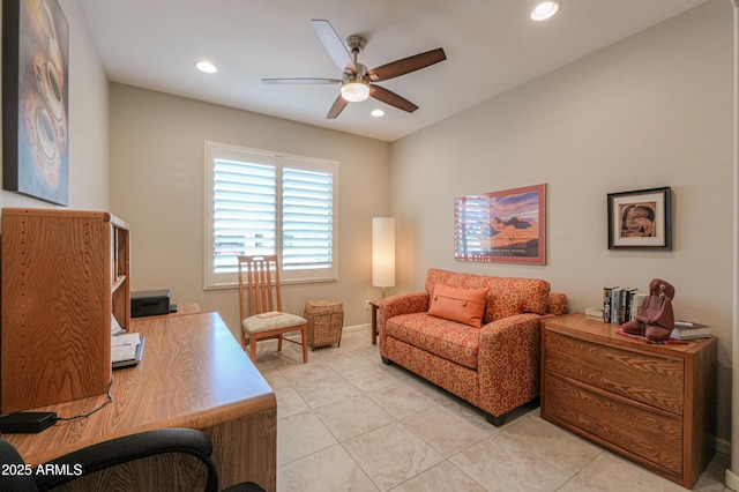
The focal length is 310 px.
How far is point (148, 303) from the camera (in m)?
2.217
